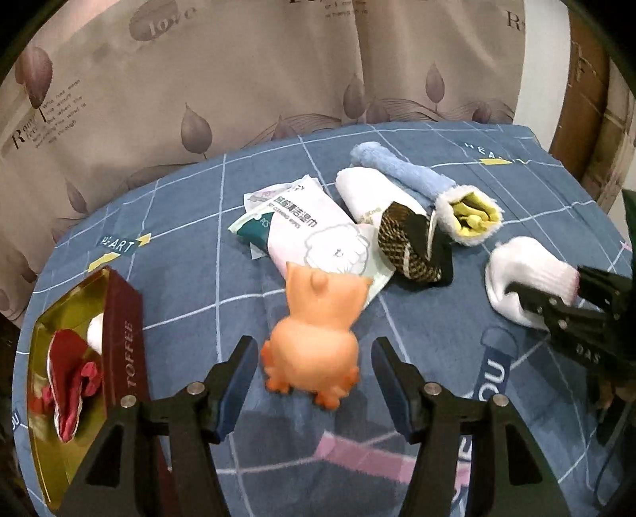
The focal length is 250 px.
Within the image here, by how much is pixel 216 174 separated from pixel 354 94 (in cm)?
25.0

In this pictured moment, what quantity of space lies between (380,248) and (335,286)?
0.231 ft

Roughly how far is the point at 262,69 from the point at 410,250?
33.8cm

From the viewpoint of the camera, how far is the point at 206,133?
32.2 cm

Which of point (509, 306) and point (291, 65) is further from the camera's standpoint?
point (291, 65)

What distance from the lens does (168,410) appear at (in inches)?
2.48

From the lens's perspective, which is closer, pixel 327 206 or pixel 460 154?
pixel 327 206

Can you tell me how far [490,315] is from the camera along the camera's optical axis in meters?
0.156

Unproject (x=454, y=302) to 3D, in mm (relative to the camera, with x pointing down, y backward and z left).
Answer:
(22, -167, -110)

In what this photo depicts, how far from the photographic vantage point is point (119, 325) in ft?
0.487

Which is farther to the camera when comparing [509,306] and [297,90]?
[297,90]

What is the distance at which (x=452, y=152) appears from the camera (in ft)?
0.989

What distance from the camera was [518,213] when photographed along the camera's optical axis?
21.8 cm

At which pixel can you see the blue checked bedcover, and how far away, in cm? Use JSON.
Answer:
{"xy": [199, 255], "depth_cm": 22.5}

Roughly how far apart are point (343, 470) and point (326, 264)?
13.5cm

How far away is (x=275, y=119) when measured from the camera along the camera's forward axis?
341 mm

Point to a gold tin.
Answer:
(44, 358)

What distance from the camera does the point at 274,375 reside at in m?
0.132

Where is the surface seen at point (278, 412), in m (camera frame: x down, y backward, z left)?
(0.086, -0.134, 0.022)
